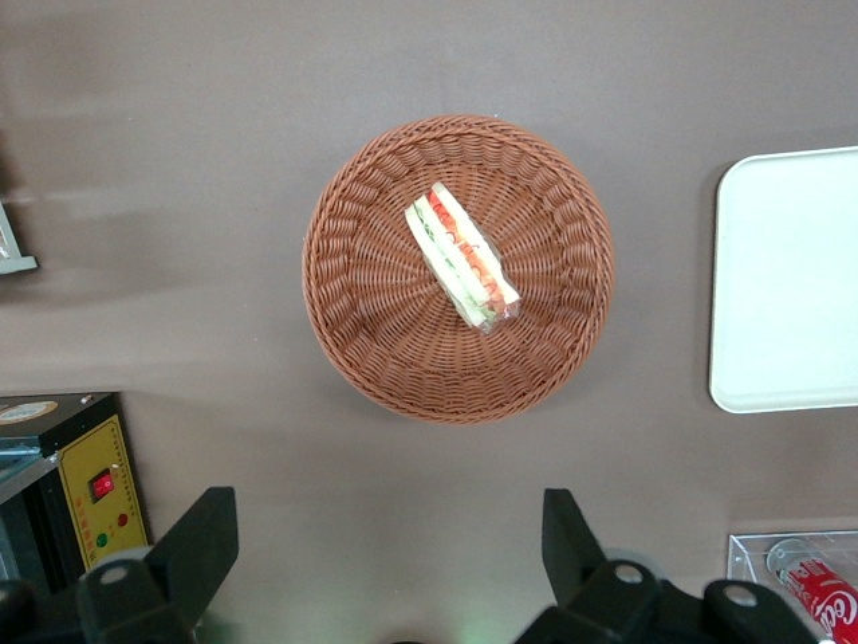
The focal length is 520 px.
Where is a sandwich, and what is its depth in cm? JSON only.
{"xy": [461, 258], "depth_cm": 43.9}
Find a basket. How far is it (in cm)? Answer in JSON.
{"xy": [361, 309], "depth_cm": 54.6}
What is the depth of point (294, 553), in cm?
64.3
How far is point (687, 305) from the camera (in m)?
0.54
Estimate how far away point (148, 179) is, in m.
0.54
